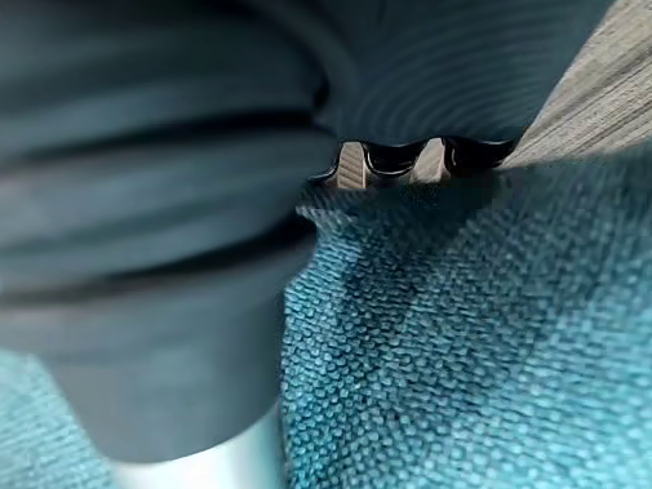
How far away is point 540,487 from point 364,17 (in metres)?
0.090

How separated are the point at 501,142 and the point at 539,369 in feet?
0.234

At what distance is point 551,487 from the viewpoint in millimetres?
72

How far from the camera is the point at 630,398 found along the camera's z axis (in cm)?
6.8

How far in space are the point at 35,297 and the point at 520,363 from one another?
0.086 m

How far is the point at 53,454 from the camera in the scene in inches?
4.14

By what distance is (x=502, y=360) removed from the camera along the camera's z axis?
0.265 feet

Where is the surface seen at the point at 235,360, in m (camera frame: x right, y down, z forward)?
(-0.014, 0.018, 0.060)

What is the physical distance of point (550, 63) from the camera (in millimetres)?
88

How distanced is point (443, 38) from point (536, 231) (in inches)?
2.06

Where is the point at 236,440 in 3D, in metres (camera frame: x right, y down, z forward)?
(-0.015, 0.033, 0.063)

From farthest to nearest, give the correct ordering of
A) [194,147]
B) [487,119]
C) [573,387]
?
[487,119] → [573,387] → [194,147]

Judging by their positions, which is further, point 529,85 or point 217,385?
point 529,85

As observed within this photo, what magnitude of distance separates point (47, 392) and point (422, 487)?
0.104 m

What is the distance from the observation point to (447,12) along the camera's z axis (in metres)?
0.062

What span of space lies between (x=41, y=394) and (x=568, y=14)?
161 millimetres

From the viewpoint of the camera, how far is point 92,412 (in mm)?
60

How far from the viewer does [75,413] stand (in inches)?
2.42

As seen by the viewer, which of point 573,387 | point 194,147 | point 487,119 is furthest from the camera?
point 487,119

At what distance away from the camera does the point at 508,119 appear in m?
0.101

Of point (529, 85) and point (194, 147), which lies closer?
point (194, 147)

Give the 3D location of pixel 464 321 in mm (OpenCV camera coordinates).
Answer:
(33, 19, 91)

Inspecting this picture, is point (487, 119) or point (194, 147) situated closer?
point (194, 147)
